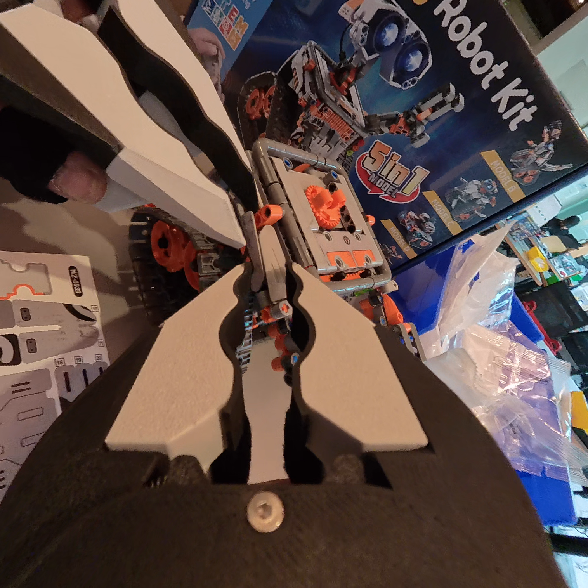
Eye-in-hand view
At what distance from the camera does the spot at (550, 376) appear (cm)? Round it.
37
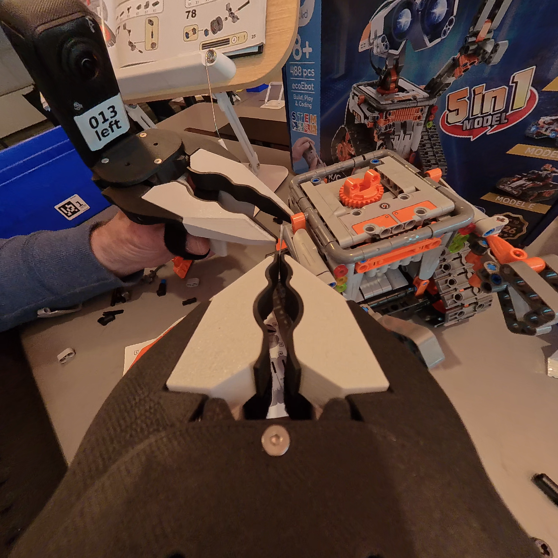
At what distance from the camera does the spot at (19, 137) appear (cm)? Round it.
454
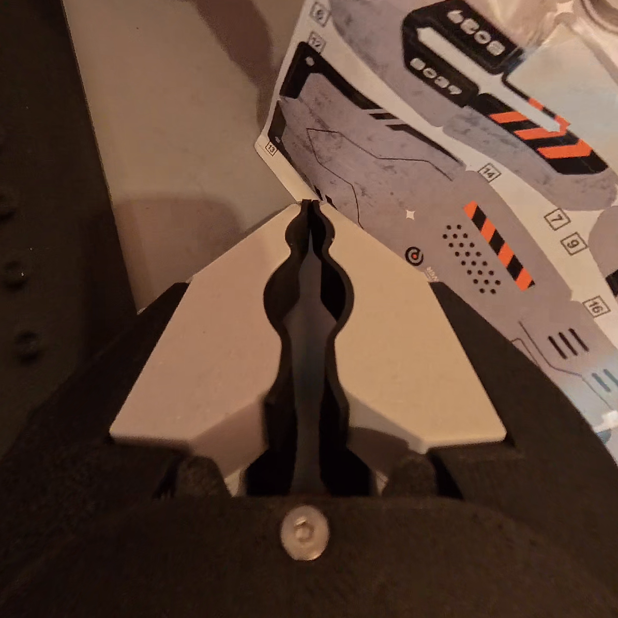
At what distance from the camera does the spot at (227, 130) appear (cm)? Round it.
15
